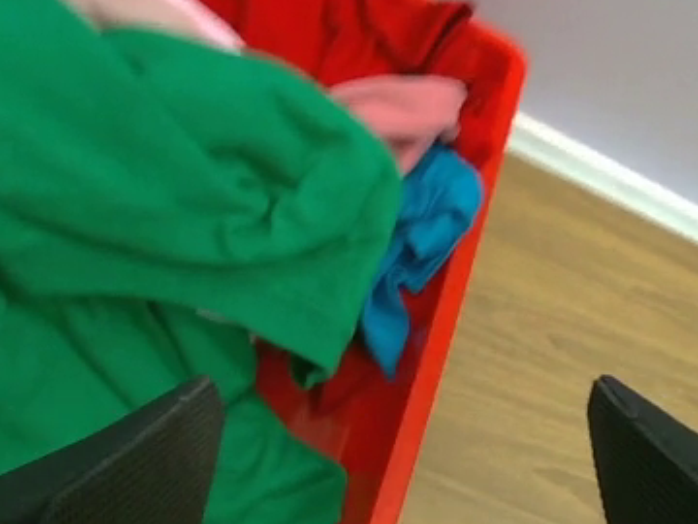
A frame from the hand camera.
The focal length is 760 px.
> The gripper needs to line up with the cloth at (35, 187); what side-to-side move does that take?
The sideways correction needed to align the end effector with the cloth at (35, 187) is 12.9 centimetres to the left.
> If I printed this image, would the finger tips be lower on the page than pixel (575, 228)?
Yes.
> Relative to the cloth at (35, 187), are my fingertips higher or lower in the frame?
In the frame, the fingertips appear lower than the cloth at (35, 187).
